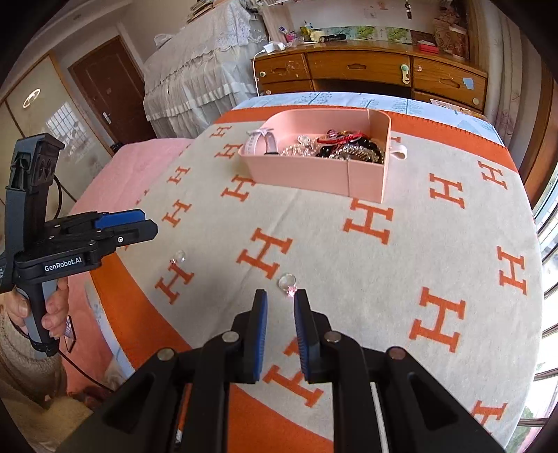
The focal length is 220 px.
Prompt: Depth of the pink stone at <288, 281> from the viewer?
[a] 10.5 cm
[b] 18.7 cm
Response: [b]

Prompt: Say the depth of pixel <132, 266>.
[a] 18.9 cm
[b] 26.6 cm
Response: [b]

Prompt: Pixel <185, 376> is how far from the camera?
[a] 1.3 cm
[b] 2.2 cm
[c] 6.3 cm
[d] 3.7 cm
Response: [c]

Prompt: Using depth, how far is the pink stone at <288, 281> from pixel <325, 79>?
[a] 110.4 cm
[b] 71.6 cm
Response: [a]

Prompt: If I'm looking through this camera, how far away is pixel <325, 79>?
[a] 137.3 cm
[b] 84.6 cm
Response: [b]

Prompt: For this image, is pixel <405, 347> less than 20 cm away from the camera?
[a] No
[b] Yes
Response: [b]

